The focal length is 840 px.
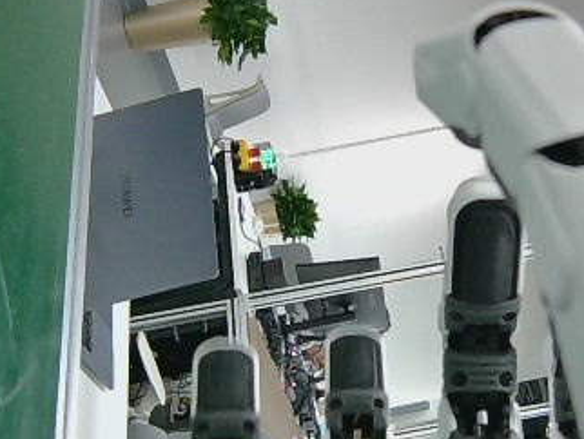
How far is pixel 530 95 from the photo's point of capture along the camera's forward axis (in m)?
0.14

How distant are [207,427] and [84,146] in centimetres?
19.9

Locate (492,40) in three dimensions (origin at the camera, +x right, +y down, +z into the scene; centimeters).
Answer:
(3.8, -3.4, 16.0)

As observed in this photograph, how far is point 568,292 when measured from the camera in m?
0.10

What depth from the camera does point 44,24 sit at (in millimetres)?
439

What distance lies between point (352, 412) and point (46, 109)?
0.23 meters

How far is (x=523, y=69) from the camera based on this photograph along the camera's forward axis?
147 mm

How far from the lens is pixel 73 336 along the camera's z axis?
0.38 metres

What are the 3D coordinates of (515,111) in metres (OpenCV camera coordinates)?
(0.041, -0.020, 0.151)

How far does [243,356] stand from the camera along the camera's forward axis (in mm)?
328

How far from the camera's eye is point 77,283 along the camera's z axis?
39.5 cm

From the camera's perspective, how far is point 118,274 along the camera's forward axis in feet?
3.55

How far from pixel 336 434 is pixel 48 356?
13.1 centimetres

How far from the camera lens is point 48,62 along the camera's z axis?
43.0 centimetres

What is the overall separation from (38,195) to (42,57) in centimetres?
8.3

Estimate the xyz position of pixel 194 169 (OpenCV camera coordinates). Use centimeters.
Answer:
(-12.6, -6.5, 114.2)

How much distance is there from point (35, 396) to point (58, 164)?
128mm

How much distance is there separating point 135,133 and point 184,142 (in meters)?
0.08
